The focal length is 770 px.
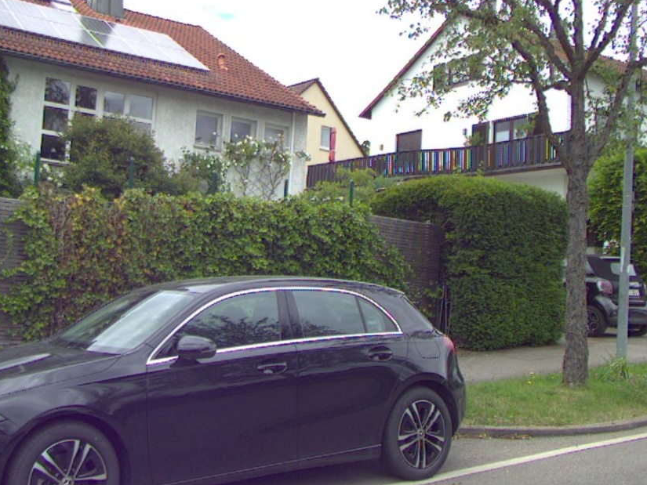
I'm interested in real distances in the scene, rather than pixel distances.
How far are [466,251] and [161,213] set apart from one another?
5.27m

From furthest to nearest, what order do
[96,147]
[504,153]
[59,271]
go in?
[504,153] → [96,147] → [59,271]

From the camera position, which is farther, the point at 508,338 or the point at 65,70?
the point at 65,70

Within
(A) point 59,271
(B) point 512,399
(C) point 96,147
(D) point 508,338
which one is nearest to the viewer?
(B) point 512,399

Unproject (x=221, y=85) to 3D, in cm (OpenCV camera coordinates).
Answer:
(-252, -373, 1889)

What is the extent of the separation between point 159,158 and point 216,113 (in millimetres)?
4012

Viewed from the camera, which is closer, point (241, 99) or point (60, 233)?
point (60, 233)

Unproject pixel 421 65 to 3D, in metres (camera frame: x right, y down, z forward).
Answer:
(1.30, -2.36, 11.16)

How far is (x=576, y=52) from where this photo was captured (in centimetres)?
973

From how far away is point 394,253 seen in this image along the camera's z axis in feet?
42.3

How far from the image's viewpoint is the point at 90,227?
933 cm

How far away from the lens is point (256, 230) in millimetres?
10910

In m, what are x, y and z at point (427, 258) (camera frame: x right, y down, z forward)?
(1.67, 0.25, 13.48)

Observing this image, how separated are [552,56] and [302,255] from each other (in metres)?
4.14

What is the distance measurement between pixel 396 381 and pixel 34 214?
515cm

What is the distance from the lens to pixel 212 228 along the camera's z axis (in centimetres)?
1052

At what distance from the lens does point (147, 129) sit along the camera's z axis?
18093 mm

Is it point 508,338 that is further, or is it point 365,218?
point 508,338

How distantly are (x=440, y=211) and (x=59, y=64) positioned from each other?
913 centimetres

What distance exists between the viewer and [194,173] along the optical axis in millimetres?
17991

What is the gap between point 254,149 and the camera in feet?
65.3

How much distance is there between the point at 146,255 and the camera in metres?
9.87

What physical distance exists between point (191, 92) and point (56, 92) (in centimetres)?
439
